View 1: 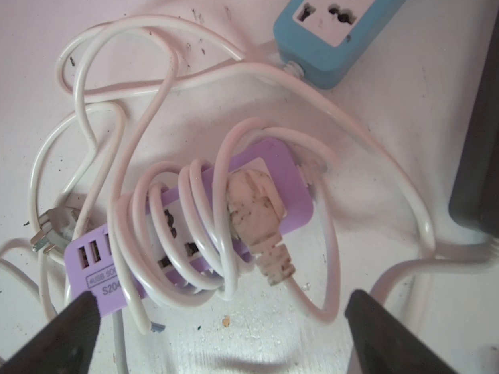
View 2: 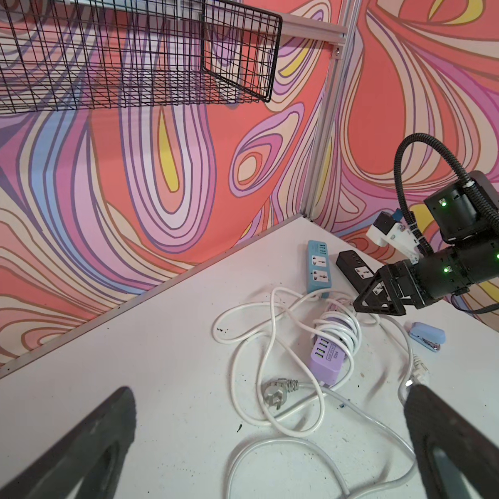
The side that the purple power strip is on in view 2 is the right.
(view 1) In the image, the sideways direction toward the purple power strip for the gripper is left.
